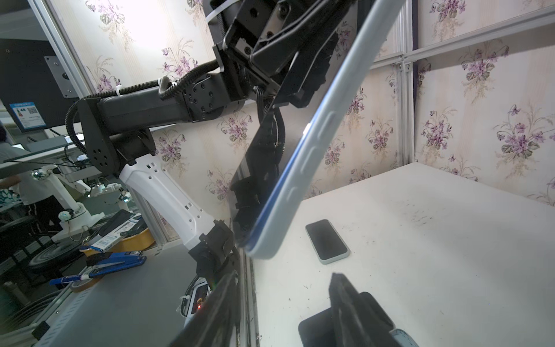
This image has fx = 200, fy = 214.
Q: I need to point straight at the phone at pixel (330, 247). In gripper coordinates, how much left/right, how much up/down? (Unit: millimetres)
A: 127 millimetres to the right and 290 millimetres down
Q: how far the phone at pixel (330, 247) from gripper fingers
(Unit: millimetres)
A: 431 millimetres
